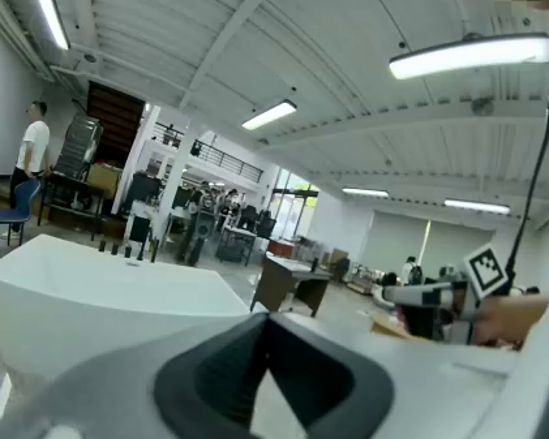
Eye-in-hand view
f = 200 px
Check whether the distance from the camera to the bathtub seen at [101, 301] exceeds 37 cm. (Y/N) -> Y
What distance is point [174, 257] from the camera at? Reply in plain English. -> Around 396 cm.
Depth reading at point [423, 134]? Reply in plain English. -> That's 283 cm.
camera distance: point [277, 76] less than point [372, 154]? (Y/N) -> Y
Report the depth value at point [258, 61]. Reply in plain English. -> 246 cm.
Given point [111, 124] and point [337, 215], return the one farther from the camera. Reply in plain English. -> I think point [337, 215].
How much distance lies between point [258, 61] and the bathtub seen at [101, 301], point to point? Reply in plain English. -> Just about 338 cm.
